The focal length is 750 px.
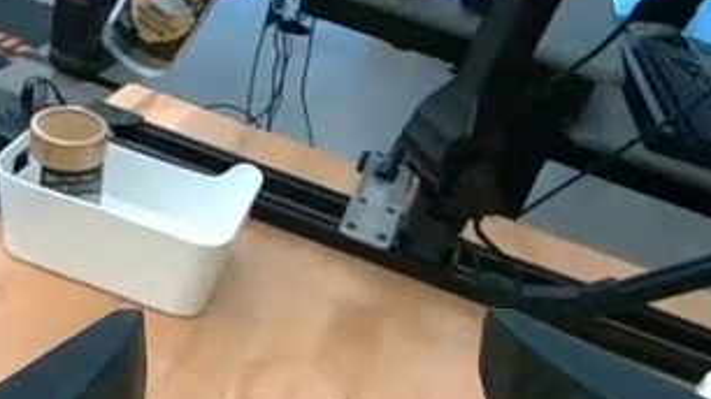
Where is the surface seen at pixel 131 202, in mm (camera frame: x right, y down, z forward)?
(-207, 3, 672)

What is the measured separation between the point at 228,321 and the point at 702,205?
65.3 cm

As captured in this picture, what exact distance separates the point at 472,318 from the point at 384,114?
214.1 cm

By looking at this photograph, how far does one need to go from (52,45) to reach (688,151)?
221.3 centimetres

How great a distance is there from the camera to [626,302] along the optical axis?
70.8 cm

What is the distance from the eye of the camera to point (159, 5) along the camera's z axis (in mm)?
497

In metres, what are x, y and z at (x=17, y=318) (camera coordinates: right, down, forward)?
(-0.250, 0.089, 0.526)

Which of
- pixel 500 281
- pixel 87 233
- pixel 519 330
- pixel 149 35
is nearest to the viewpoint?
pixel 519 330

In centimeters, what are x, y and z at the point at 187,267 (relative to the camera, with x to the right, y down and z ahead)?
(-12.7, 5.1, 55.2)

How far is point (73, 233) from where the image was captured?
55.2 centimetres

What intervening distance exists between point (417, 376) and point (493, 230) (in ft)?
0.875

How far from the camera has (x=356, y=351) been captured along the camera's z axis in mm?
618

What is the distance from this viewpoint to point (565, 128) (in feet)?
3.314

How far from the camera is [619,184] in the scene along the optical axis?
1.013m

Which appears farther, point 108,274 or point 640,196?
point 640,196

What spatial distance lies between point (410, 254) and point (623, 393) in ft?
2.150

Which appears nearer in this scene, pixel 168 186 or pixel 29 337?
pixel 29 337

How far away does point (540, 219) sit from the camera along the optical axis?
1.012 metres

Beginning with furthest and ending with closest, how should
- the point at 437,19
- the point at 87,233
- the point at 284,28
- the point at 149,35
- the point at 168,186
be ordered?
the point at 284,28, the point at 437,19, the point at 168,186, the point at 87,233, the point at 149,35

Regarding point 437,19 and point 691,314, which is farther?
point 437,19

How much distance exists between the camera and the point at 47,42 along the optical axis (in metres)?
2.819

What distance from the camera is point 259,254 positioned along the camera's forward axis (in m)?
0.688

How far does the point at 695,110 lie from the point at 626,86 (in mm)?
95
